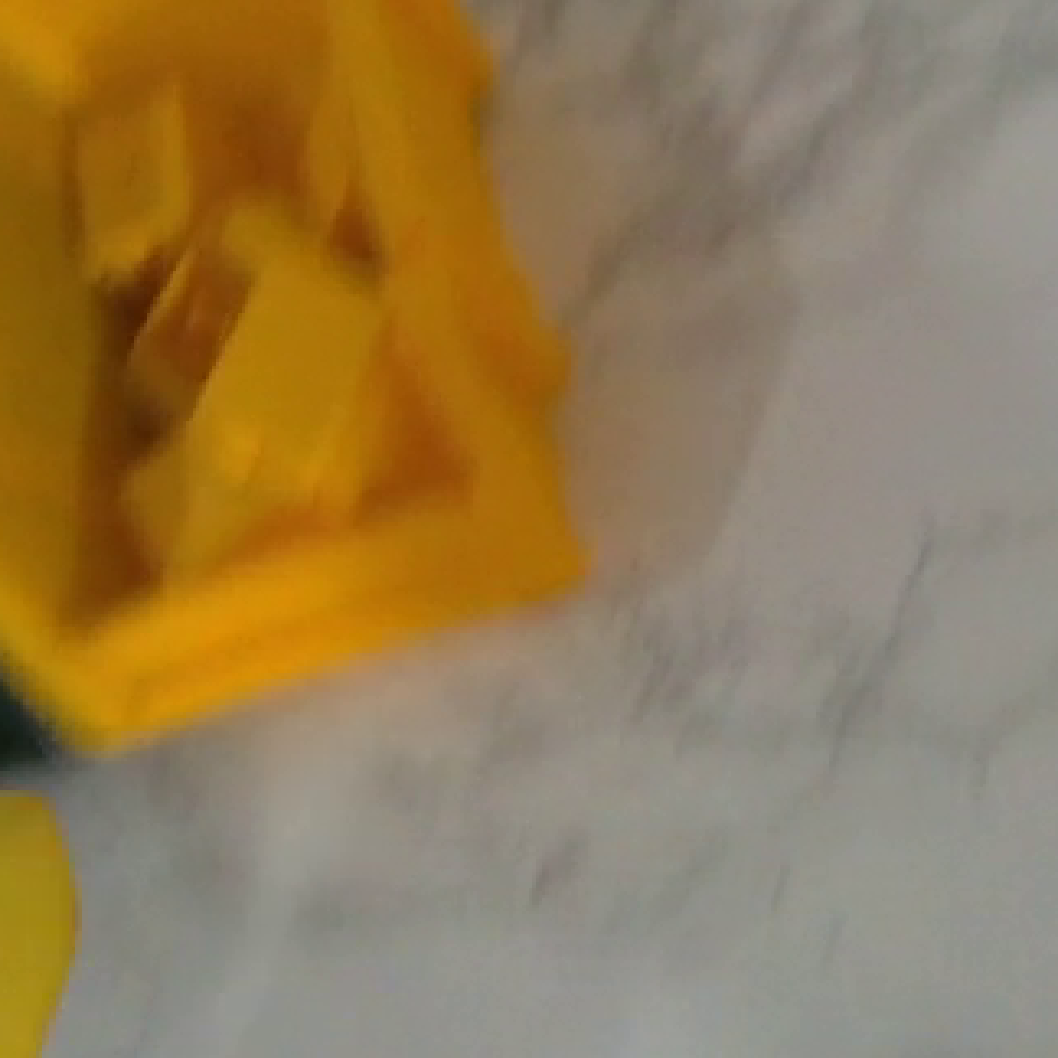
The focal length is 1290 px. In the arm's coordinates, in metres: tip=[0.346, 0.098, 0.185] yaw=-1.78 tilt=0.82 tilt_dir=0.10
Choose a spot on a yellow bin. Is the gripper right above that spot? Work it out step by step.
Yellow bin: pixel (357, 566)
Where the gripper would land: (991, 850)
Offset right in the picture ≈ -0.118 m
Offset up in the picture ≈ 0.054 m
Picture right, in the arm's axes = (cos(yaw), sin(yaw)) = (cos(-1.78), sin(-1.78)) = (-0.208, -0.978)
Picture up, in the arm's axes = (-sin(yaw), cos(yaw)) = (0.978, -0.208)
Move = offset right · picture right + offset up · picture up = -0.118 · (-0.208, -0.978) + 0.054 · (0.978, -0.208) = (0.077, 0.104) m
Target = tip + move = (0.346, 0.098) + (0.077, 0.104) = (0.423, 0.202) m
Distance to move = √(0.077² + 0.104²) = 0.129 m
Lined up (within 0.02 m)? 0.129 ≥ 0.02, so no
